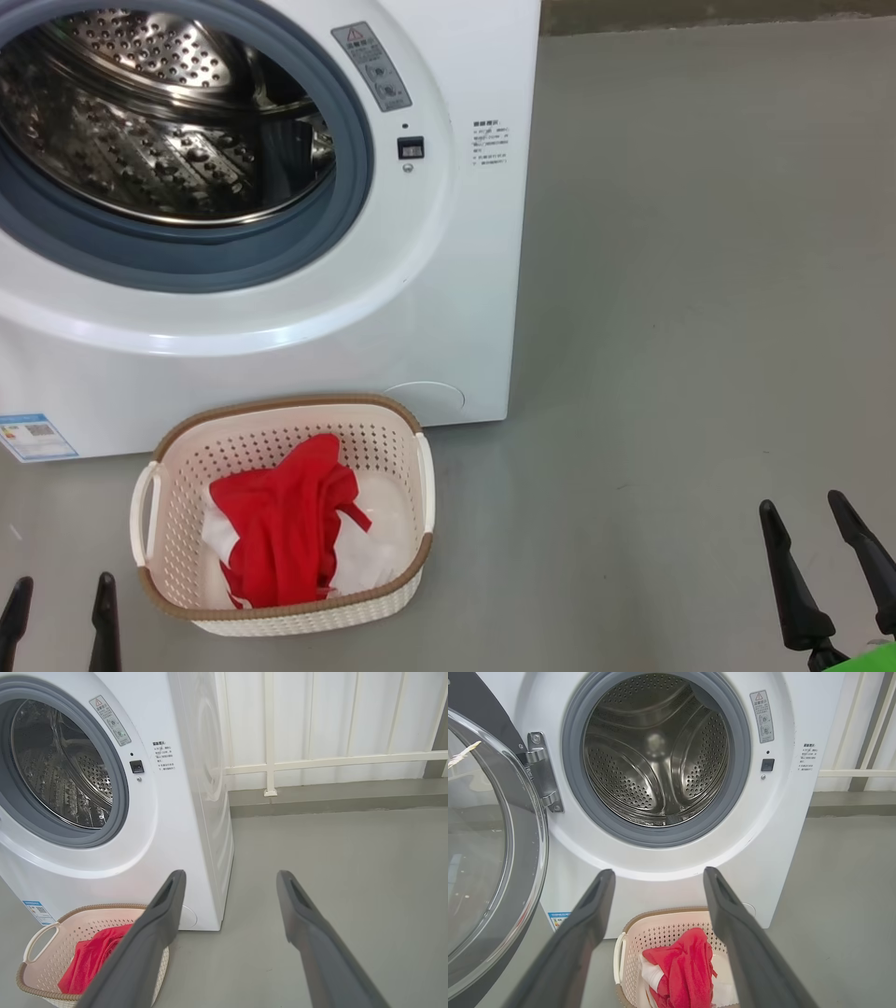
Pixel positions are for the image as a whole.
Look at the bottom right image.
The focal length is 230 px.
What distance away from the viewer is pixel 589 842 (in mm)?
488

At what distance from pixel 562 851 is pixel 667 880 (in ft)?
0.790

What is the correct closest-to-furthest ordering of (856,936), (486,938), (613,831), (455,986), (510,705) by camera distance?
(455,986) < (486,938) < (510,705) < (613,831) < (856,936)

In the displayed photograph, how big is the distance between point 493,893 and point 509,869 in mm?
39

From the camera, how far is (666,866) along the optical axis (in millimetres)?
528

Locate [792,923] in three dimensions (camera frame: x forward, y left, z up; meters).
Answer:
(0.690, -0.378, -0.263)

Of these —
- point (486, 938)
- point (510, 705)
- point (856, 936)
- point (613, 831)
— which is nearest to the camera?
point (486, 938)

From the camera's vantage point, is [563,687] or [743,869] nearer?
[563,687]

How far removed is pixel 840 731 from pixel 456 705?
1753 millimetres

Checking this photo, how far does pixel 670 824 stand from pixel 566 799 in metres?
0.219

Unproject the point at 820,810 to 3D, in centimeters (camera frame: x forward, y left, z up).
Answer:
(138.2, -91.0, 18.0)

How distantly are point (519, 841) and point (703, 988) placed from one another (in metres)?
0.401

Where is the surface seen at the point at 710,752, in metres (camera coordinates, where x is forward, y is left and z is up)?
(0.760, -0.129, 0.289)

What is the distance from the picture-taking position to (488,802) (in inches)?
11.08

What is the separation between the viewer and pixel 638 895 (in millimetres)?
543

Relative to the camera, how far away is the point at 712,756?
770 millimetres

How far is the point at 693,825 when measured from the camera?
491 millimetres

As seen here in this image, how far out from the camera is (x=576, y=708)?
369mm

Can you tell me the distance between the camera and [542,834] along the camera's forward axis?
28.3 centimetres

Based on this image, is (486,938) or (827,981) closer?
(486,938)

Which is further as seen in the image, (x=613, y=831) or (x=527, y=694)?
(x=613, y=831)

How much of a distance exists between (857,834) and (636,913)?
1265mm

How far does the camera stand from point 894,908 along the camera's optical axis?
738mm
